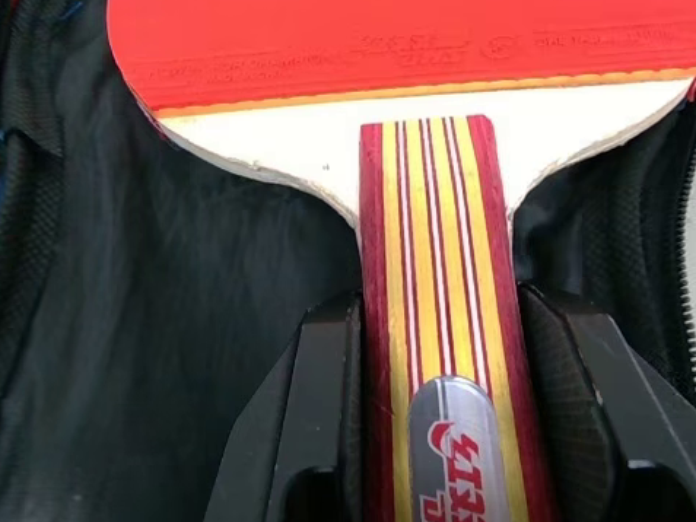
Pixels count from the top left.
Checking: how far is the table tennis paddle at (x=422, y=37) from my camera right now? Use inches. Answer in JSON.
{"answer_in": 4.8}
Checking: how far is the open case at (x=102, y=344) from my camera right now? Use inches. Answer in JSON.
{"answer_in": 4.4}
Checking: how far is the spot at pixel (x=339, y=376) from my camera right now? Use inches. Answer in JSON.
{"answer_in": 2.7}
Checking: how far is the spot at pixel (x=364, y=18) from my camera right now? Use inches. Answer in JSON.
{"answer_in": 4.9}
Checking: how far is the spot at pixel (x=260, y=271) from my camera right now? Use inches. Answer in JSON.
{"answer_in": 4.7}
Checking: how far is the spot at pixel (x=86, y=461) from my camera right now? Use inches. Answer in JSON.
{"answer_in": 4.1}
